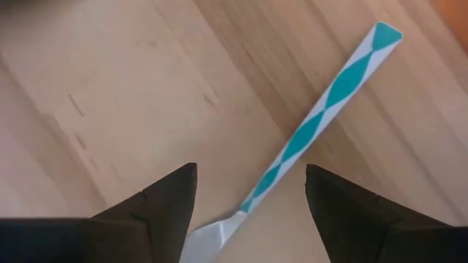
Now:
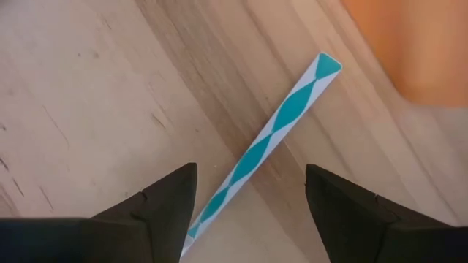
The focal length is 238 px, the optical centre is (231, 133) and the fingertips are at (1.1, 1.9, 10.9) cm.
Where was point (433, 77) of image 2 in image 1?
out of view
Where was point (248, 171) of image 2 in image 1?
[300, 148]
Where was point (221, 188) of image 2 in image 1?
[273, 164]
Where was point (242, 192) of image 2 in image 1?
[293, 169]
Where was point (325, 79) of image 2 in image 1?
[384, 50]
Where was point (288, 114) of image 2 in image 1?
[341, 90]
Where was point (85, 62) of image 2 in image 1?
[144, 52]
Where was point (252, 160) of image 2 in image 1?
[304, 138]
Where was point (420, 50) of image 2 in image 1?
out of view
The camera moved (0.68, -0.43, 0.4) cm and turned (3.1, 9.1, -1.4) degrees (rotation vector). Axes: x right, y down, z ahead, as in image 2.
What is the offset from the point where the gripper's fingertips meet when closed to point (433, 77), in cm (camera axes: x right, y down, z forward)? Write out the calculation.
Match in image 1: out of view, so can't triangulate
Depth by eye: about 11.3 cm
Right of the camera = (x - centre x) * depth / focal length = (433 - 231) * 11.3 / 238 = 9.6 cm
Down from the camera = (y - centre y) * depth / focal length = (77 - 133) * 11.3 / 238 = -2.7 cm
Offset = (right, down, depth) - fingertips = (9.6, -2.7, 11.3) - (1.1, 1.9, 10.9) = (8.5, -4.6, 0.4) cm
Between the fingers? no
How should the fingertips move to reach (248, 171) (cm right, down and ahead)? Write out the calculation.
Match in image 1: (300, 148)
Lens distortion: small
Without the rotation = (300, 148) rotated by (-3.1, -9.1, 1.4) degrees = (260, 162)
Shift in x = 260 - 248 = 12 px
Pixels from centre = 260 - 231 = 29 px
Depth = (focal length * move right - pixels from centre * move ahead) / shift = (238 * 0.68 - 29 * 0.4) / 12 = (161.84 - 11.6) / 12 = 150.24 / 12 = 12.5 cm
Right of the camera = (x - centre x) * depth / focal length = (248 - 231) * 12.5 / 238 = 0.9 cm
Down from the camera = (y - centre y) * depth / focal length = (171 - 133) * 12.5 / 238 = 2.0 cm
Offset = (right, down, depth) - fingertips = (0.9, 2.0, 12.5) - (1.1, 1.9, 10.9) = (-0.2, 0.1, 1.6) cm
Between the fingers? maybe
